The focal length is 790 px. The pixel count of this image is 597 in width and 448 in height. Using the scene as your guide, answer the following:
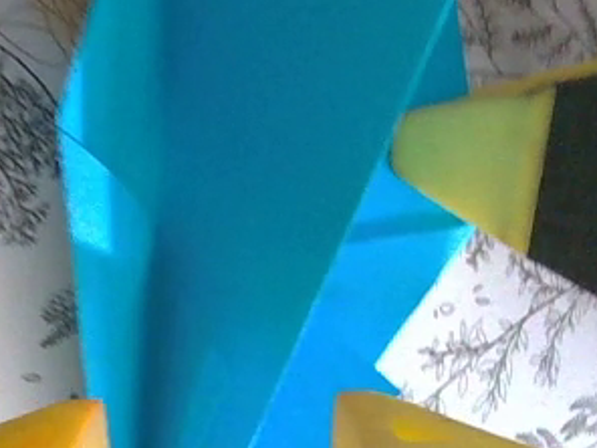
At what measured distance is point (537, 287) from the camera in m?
0.25

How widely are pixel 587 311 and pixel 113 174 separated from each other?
0.606 ft

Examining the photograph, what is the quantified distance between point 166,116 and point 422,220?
0.07 m

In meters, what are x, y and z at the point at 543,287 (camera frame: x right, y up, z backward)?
(0.072, -0.018, -0.248)

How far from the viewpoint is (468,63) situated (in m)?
0.22

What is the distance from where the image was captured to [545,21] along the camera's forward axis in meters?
0.23

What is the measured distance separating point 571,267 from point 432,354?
0.07 meters

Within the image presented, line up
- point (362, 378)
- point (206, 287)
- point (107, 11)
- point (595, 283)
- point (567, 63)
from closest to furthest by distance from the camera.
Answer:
point (107, 11) < point (206, 287) < point (595, 283) < point (362, 378) < point (567, 63)

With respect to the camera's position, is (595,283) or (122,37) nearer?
(122,37)

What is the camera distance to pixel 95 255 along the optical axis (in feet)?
0.41

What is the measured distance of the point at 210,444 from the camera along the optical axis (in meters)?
0.15

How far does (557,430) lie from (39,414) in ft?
0.69

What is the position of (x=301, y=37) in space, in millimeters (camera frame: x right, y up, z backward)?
(0, 31, -129)

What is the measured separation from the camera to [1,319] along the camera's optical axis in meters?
0.15

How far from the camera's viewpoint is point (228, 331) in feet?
0.47

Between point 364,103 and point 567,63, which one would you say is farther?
point 567,63

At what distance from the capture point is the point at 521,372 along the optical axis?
0.25 m

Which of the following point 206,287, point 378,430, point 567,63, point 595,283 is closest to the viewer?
point 378,430

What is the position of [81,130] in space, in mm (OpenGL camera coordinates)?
(-33, 14, -116)

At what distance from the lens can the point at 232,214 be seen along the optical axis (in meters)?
0.14

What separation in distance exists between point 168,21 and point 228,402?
0.230 feet

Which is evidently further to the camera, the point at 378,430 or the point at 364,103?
the point at 364,103

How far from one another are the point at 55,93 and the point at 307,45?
5.3 cm
